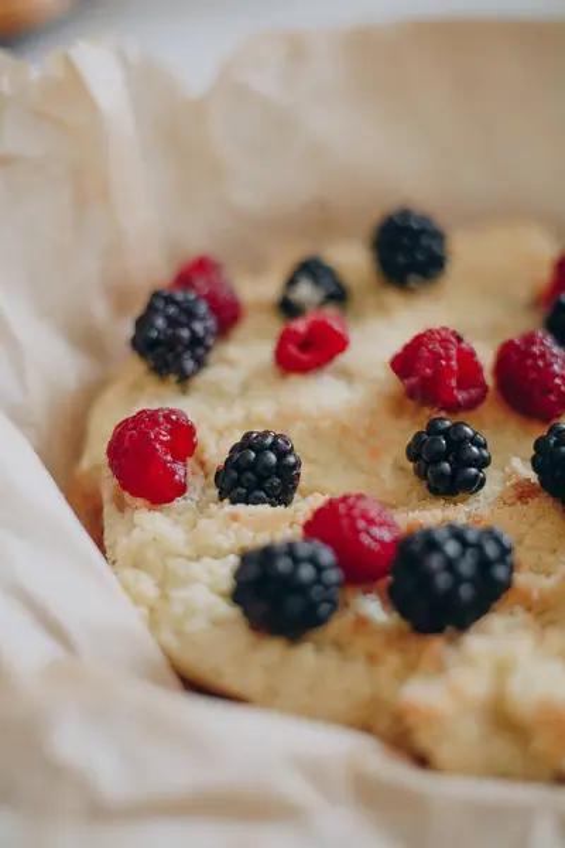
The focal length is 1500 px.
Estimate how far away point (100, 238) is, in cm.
34.6
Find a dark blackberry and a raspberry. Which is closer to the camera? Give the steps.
Dark blackberry: at (449, 575), depth ≈ 25.2 cm
Raspberry: at (441, 371), depth ≈ 30.2 cm
Compare the depths: 25.2 < 30.2
Closer to the camera: dark blackberry
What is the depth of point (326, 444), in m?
0.309
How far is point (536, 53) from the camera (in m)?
0.371
